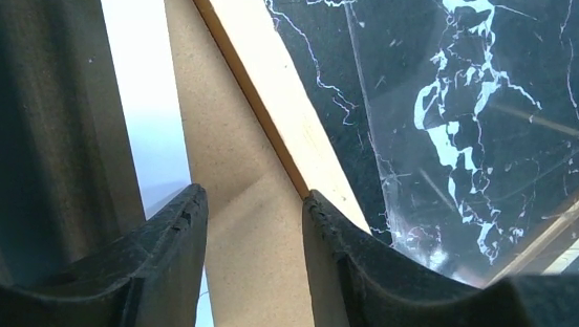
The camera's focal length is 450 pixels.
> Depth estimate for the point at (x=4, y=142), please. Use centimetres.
~11.9 cm
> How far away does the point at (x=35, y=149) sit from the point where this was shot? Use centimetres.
~12.4 cm
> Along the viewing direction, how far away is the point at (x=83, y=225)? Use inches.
~5.5 in
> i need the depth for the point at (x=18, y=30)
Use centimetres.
~11.1 cm
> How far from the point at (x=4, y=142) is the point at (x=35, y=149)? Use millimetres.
~8 mm
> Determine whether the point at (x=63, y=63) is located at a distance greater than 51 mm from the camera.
yep
